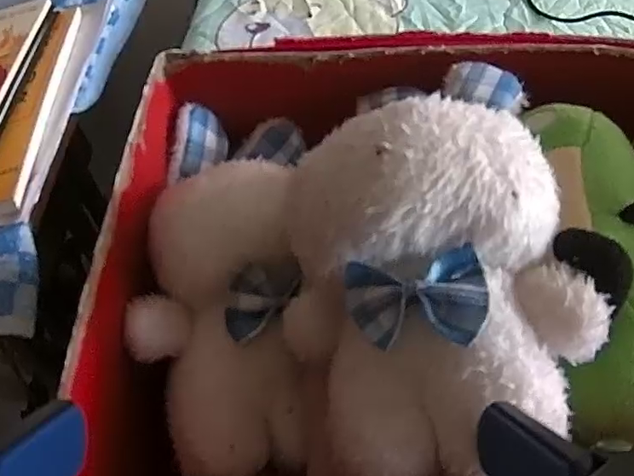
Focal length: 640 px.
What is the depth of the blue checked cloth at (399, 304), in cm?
17.5
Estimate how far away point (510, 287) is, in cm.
16.8
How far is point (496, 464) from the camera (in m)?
0.12
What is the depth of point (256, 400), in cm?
20.9
